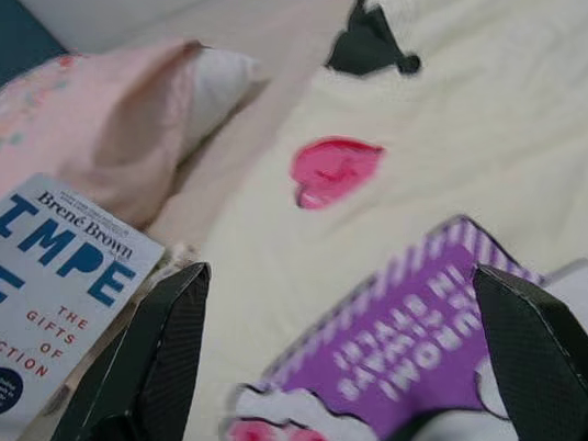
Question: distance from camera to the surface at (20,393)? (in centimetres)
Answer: I'd estimate 33.7 cm.

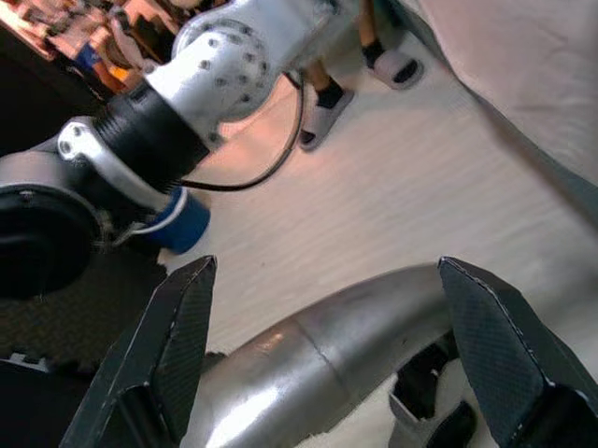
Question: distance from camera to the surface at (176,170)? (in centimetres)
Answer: I'd estimate 21.2 cm.

